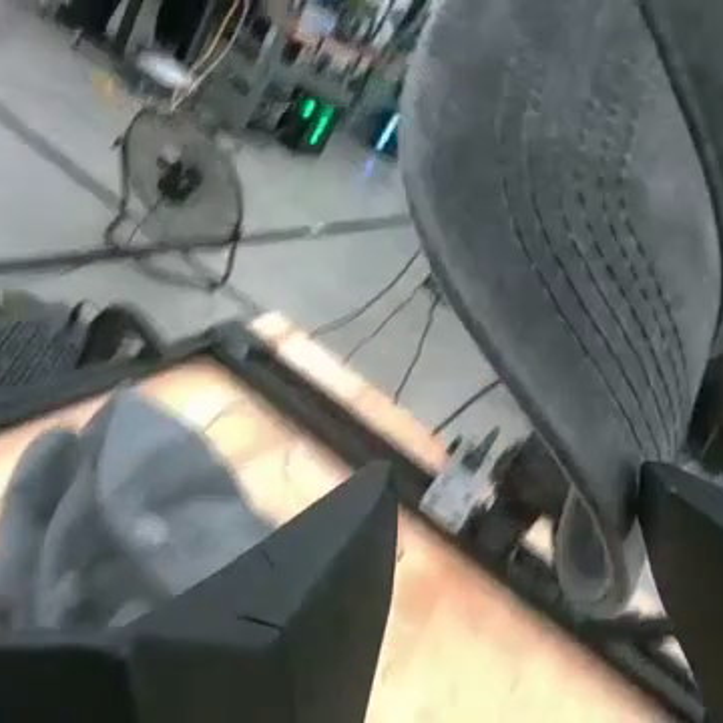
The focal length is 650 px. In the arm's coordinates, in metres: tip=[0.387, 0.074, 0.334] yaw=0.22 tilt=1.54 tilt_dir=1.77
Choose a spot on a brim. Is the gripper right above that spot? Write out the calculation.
Brim: at (609, 302)
Spot straight below the gripper: (511, 480)
Error right in the image ≈ -0.002 m
Error up in the image ≈ 0.011 m
Image right, in the arm's axes = (cos(yaw), sin(yaw)) = (cos(0.22), sin(0.22)) = (0.976, 0.218)
Image up, in the arm's axes = (-sin(yaw), cos(yaw)) = (-0.218, 0.976)
Move = error right · image right + error up · image up = -0.002 · (0.976, 0.218) + 0.011 · (-0.218, 0.976) = (-0.004, 0.010) m
New position = tip + move = (0.387, 0.074) + (-0.004, 0.010) = (0.383, 0.084) m
Length of the move = √((-0.004)² + 0.010²) = 0.011 m
Lined up (within 0.02 m)? 0.011 < 0.02, so yes
